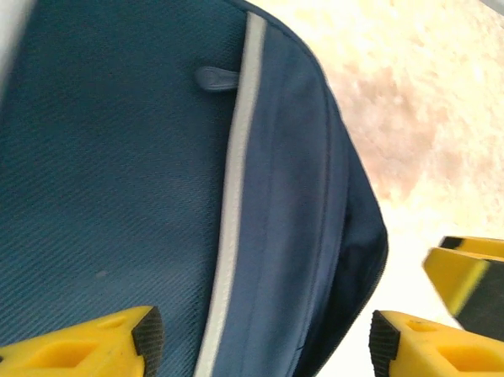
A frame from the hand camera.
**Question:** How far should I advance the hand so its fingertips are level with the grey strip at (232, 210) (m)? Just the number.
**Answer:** 0.088

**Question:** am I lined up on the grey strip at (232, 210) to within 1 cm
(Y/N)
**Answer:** N

